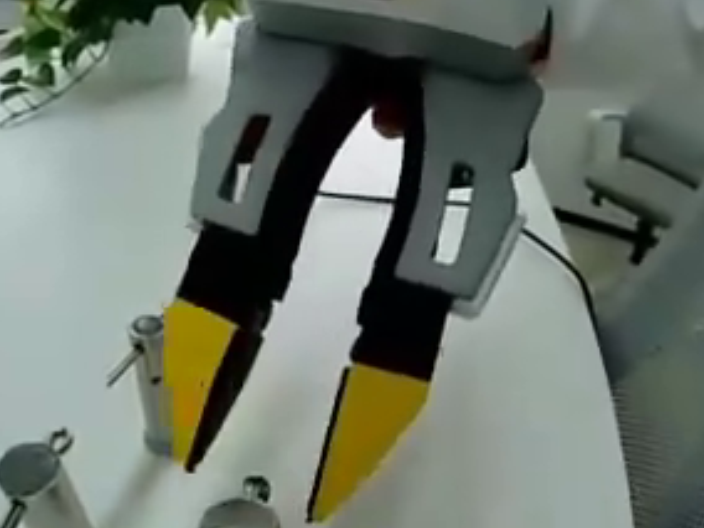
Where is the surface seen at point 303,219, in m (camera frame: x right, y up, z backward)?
(-0.014, 0.013, -0.154)

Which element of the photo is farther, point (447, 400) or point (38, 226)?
point (38, 226)

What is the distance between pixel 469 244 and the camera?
0.130 meters

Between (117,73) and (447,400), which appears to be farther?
(117,73)

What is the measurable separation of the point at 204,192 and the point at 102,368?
0.142 meters

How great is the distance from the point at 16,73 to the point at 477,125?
2.230ft

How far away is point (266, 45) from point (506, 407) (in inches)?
7.81

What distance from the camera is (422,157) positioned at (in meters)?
0.134

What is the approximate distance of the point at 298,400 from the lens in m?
0.235

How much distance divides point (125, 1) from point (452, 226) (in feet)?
1.862

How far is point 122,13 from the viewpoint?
2.069ft

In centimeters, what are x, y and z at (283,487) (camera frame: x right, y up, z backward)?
(-2.5, -8.8, -19.3)

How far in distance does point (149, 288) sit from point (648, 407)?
0.304m

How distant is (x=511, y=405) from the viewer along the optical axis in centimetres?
25.0

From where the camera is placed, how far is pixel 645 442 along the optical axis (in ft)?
0.822

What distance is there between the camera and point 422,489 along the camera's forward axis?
20.1 cm

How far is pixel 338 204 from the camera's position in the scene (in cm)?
41.6

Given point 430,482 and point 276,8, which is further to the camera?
point 430,482

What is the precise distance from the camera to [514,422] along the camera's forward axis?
0.240 metres

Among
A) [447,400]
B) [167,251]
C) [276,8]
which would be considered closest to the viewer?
[276,8]

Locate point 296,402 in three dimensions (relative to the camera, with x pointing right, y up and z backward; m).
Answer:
(-0.024, -0.063, -0.233)

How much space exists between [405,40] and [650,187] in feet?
5.939

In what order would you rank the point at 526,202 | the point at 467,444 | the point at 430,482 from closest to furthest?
the point at 430,482 < the point at 467,444 < the point at 526,202
